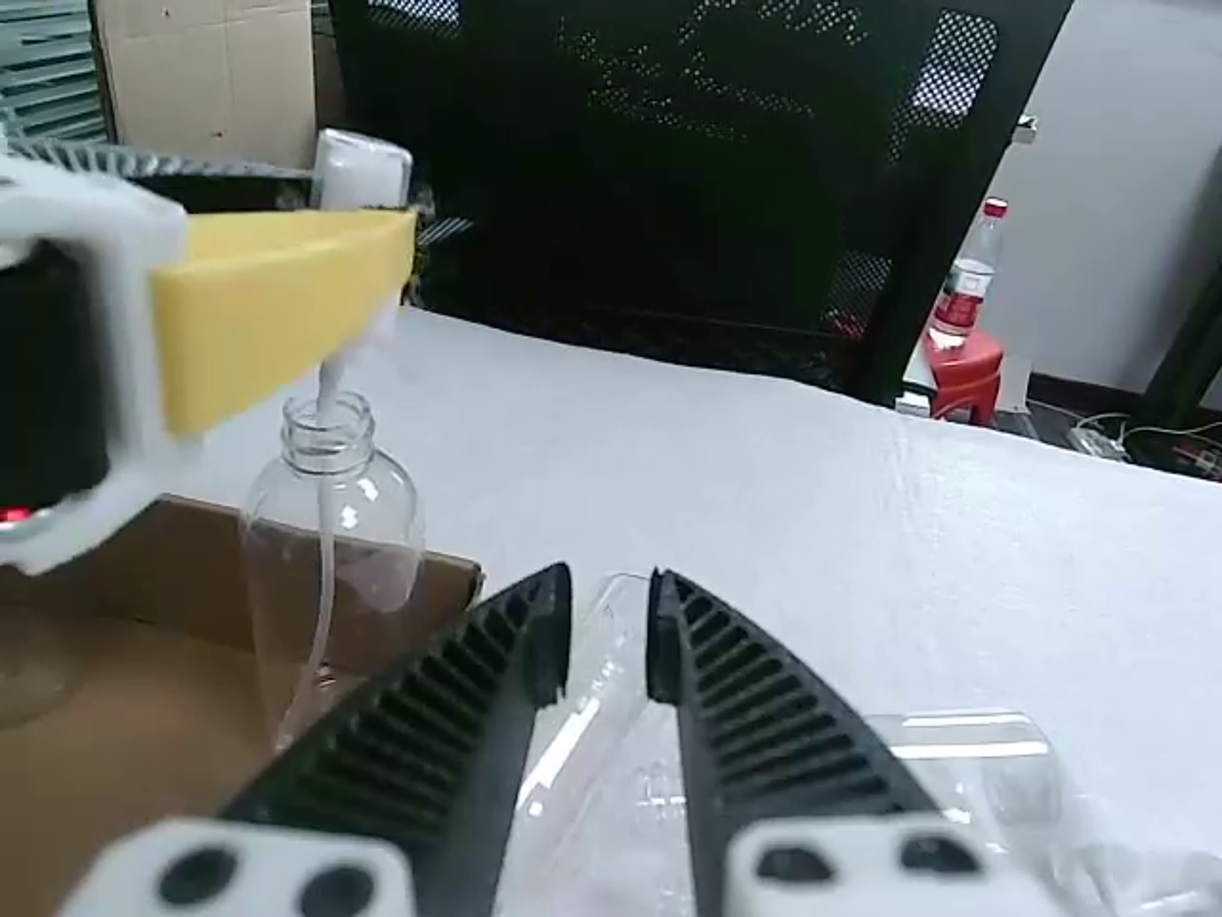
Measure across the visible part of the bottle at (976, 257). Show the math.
True size ≈ 20.8 cm
Edge pixels: (942, 348), (999, 200)
Size in the image = √((999 - 942)² + (348 - 200)²) = 159 px
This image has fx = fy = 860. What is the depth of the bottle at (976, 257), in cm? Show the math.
Distance from the camera = focal length · true size / size in the image = 860 · 20.8 / 159 = 112.5 cm
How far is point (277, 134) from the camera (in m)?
1.28
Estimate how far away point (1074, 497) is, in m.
0.41
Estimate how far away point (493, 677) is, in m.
0.11
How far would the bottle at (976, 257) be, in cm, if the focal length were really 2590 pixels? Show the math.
Distance from the camera = focal length · true size / size in the image = 2590 · 20.8 / 159 = 338.8 cm
